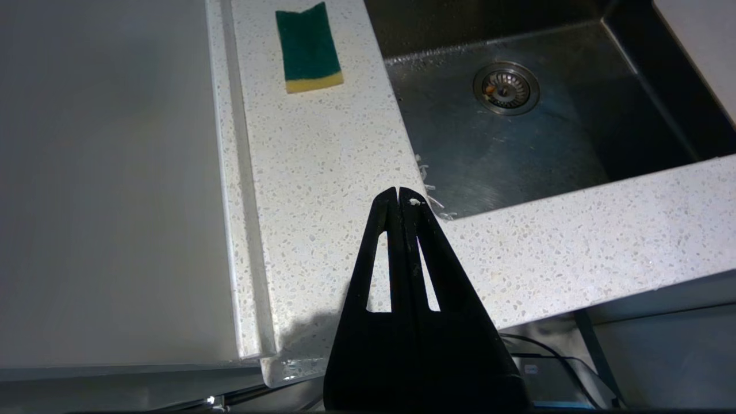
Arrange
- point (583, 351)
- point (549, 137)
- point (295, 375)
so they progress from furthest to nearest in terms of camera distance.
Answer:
point (583, 351), point (549, 137), point (295, 375)

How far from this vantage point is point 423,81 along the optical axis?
0.682 meters

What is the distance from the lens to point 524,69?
684 mm

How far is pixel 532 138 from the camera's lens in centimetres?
63.6

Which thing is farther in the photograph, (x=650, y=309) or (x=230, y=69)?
(x=650, y=309)

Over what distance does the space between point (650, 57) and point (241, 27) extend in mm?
666

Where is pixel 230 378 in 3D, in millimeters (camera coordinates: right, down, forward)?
(-106, 126, 279)

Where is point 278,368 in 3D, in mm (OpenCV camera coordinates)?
(-74, 124, 295)

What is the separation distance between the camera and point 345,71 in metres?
0.400

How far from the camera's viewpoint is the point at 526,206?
34.2cm

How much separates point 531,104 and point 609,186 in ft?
1.177

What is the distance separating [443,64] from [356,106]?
0.387 metres

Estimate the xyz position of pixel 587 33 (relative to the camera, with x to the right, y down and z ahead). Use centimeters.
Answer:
(41.3, -34.1, 70.5)

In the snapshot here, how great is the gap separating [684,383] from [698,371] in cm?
5.9

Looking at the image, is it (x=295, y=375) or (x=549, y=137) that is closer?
(x=295, y=375)

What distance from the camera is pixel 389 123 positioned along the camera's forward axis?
374 millimetres

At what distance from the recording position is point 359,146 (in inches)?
14.40

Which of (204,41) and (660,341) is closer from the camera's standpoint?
(204,41)

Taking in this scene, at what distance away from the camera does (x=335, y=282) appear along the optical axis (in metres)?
0.319

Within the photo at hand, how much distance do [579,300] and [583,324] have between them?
2.861 ft

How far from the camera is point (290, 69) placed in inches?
15.51

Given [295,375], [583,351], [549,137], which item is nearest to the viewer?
[295,375]

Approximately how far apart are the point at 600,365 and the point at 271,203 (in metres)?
1.067
